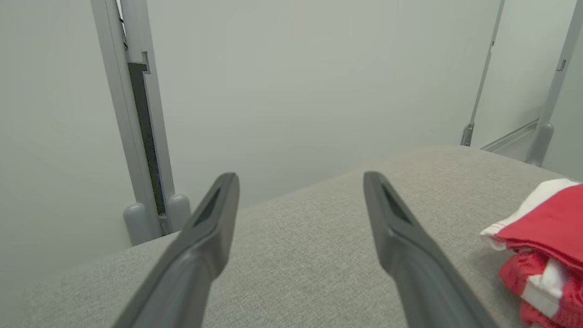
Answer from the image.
pixel (140, 89) camera depth ... 20.8in
depth at pixel (24, 43) ... 16.6in
distance pixel (140, 89) to pixel (82, 285) ... 14.1in
camera-to-pixel (551, 36) distance ... 44.8in
pixel (82, 285) depth ... 10.3in
